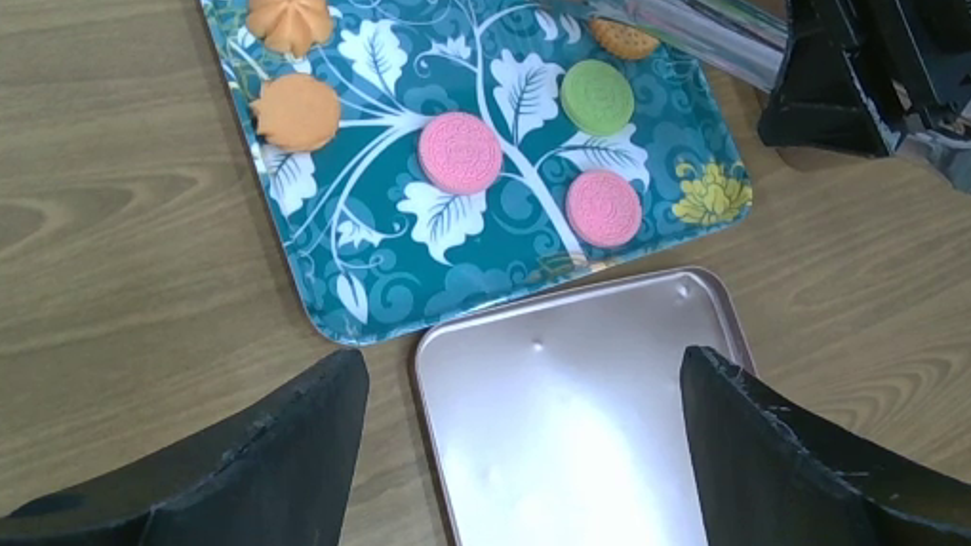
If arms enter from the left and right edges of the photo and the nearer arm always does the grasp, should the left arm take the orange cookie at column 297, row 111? yes
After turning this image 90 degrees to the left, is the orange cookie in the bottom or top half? bottom
